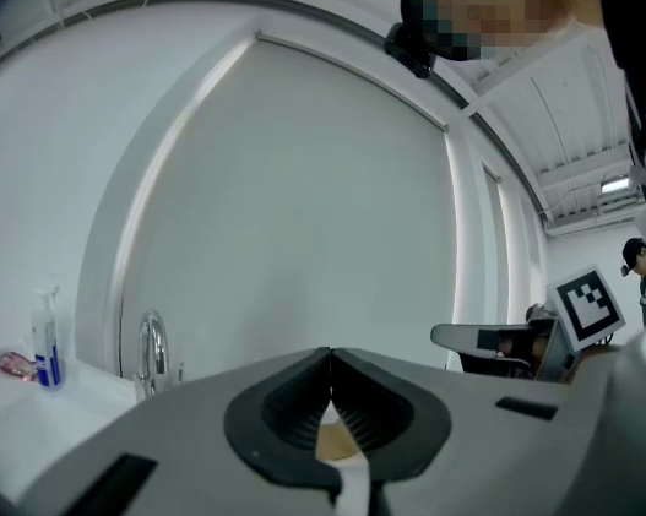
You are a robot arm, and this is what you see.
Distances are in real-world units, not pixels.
Question: Point <380, 260> to point <414, 353>, how far? A rough figure will do. Write numbers in words.
Answer: forty-nine centimetres

Question: What's the range from the camera to point <380, 260>? A rough figure will do. Write numbers in words.
Answer: seventy-six centimetres

Question: Which of point <291, 227> and point <222, 283> is the camera farther from?
Answer: point <291, 227>

Question: How far away from the viewer does point <351, 330> sit? A rough figure will do. Write numbers in words.
Answer: sixty-seven centimetres

Question: Point <253, 194> and point <414, 353>: which of them is farther from the lens?
Answer: point <414, 353>

Question: Is the gap between the camera and point <324, 430> smaller than 20 centimetres? Yes or no?
Answer: no

Question: What's the length of the vector from point <351, 330> to point <324, 430>? A rough figure will do. Write numbers in words.
Answer: thirty-eight centimetres

